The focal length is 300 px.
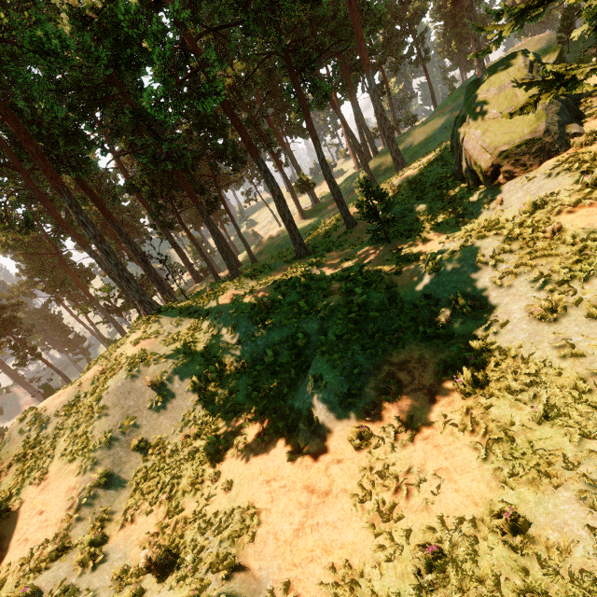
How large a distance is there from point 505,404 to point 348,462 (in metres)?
3.65

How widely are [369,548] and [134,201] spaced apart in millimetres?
68839

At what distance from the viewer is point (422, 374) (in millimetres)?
8008

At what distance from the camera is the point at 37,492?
11000mm

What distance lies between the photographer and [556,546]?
396cm

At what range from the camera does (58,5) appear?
14922mm

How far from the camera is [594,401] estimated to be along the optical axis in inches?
201

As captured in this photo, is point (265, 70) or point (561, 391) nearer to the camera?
point (561, 391)

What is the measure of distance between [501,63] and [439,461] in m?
15.9

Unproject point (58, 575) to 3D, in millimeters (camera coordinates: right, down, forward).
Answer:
(-6299, 7253, 7828)

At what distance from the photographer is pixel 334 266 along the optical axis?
16.5 m

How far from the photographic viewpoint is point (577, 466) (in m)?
4.58

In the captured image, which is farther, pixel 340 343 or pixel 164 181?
pixel 164 181

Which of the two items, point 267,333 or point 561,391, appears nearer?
point 561,391

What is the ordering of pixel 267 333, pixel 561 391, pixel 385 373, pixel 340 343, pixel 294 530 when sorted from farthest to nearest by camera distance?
pixel 267 333 > pixel 340 343 > pixel 385 373 > pixel 294 530 > pixel 561 391

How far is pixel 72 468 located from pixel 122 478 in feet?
6.91

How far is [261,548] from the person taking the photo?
6363 millimetres

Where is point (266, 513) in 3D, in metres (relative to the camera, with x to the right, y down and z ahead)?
(-0.77, 5.13, 7.12)

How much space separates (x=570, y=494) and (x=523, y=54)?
15.8m

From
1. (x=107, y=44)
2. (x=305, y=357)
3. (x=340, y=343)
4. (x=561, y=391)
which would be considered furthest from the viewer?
(x=107, y=44)

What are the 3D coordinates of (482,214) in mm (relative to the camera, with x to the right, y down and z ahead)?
(7295, -3343, 11820)

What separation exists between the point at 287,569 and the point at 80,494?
8.69 m

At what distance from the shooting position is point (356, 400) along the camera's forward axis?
820 centimetres
